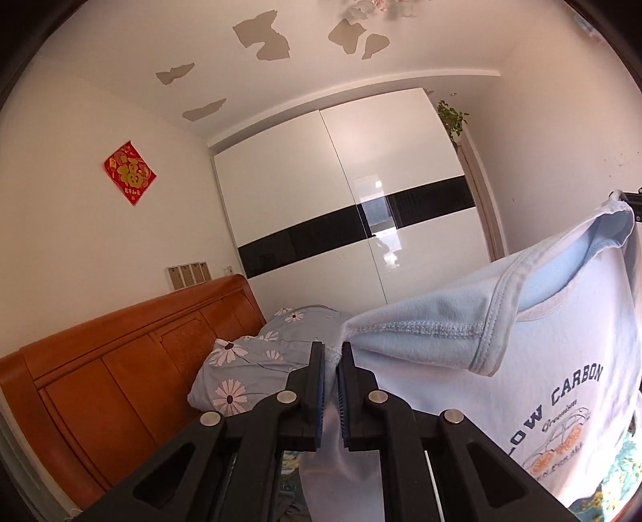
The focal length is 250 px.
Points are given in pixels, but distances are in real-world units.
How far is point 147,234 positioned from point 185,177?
70.3cm

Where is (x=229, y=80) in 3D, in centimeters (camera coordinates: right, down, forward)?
(-69.5, -147.1, 124.0)

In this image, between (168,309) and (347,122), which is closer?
(168,309)

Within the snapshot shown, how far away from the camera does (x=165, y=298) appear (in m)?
0.970

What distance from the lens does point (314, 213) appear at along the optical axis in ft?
6.335

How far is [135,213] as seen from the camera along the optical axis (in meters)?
0.972

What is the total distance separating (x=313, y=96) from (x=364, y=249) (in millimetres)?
1480

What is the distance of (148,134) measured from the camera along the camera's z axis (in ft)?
3.588

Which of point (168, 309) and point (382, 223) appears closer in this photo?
point (168, 309)

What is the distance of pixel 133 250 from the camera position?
3.041 ft

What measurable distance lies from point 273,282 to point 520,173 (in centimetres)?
309.2

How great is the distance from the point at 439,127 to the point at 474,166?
180.5 centimetres

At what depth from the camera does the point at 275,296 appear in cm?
205.3

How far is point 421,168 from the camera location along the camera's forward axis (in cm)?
179.2

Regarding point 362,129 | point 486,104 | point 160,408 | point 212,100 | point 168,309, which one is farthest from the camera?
point 486,104

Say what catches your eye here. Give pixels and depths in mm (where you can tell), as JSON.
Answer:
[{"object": "white wardrobe", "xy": [361, 241], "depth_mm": 1931}, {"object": "orange wooden headboard", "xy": [120, 382]}, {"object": "pale floral quilt", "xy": [249, 361], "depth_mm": 940}, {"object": "light blue T-shirt", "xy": [542, 382]}]

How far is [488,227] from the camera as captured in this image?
3.182 m

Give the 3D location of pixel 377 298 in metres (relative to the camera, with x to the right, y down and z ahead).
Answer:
(0.426, 0.124, 1.977)
